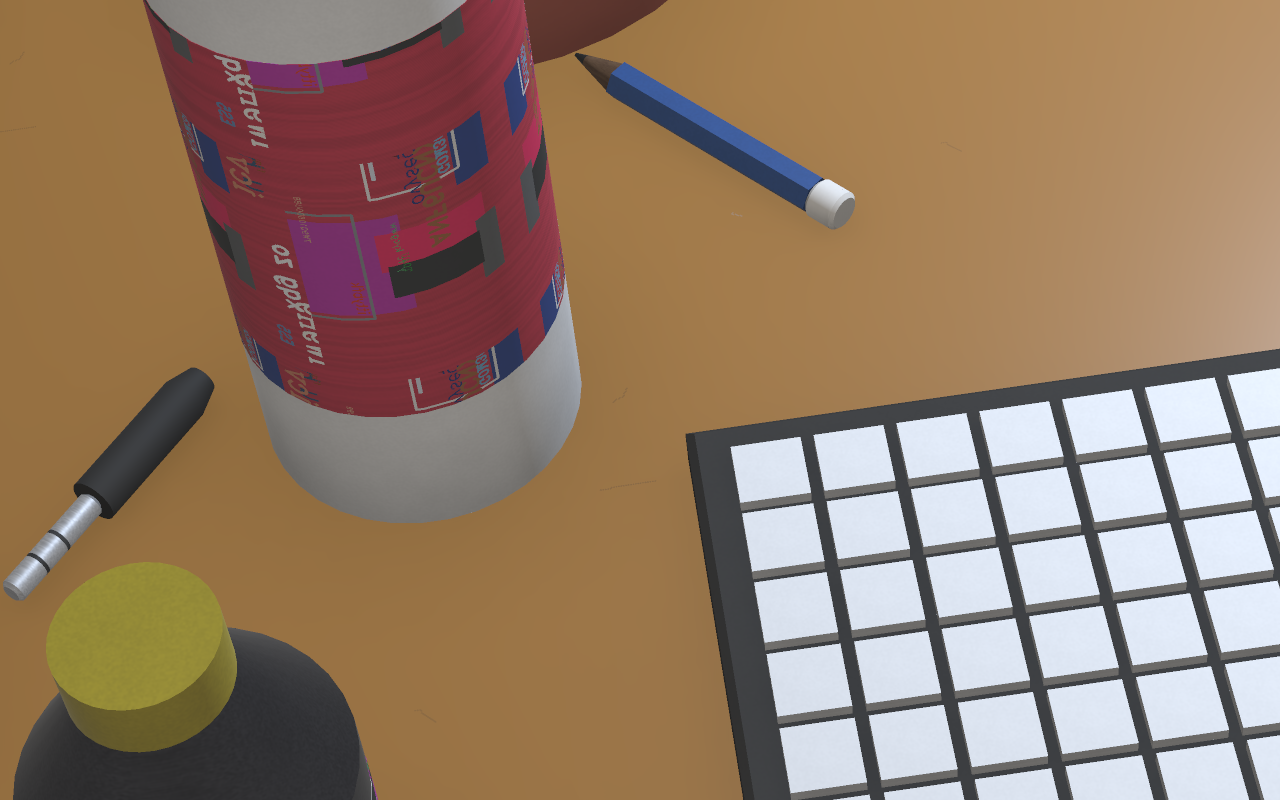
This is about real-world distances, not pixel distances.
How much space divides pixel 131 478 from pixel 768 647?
15.9 cm

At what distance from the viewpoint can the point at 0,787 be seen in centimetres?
65.6

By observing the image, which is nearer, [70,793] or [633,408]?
[70,793]

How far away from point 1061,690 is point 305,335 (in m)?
0.178

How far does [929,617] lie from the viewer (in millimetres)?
648

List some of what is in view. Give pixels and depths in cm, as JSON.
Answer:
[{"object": "plug", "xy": [118, 473], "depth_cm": 69.5}]

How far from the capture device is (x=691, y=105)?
75.5 centimetres

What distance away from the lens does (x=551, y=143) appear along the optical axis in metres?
0.764

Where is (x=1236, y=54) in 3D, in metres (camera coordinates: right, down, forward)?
(0.153, -0.088, 0.764)

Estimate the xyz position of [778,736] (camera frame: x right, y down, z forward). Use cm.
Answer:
(2.9, 7.1, 63.2)

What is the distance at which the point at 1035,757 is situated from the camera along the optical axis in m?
0.620

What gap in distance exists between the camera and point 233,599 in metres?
0.683

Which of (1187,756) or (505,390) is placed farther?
(505,390)

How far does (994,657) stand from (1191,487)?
0.063 m

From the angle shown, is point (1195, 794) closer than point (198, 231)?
Yes

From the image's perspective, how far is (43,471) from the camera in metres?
0.711

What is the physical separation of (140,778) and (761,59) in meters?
0.331

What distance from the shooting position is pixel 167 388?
0.709m
